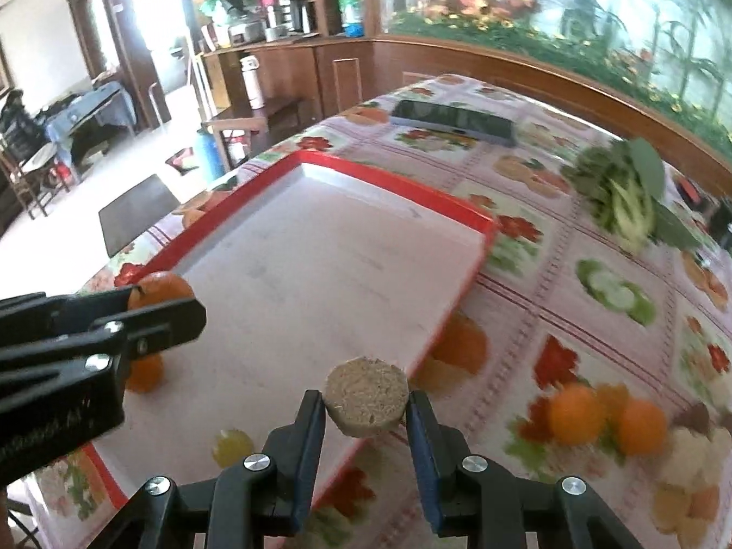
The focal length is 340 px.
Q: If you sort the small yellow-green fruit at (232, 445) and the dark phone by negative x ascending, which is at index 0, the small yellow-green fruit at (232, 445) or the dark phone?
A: the dark phone
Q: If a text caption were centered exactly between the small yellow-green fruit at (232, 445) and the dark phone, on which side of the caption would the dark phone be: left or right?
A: right
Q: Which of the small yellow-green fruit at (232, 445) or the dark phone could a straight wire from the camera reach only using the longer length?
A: the dark phone
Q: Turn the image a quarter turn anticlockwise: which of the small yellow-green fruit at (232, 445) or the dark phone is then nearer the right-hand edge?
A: the small yellow-green fruit
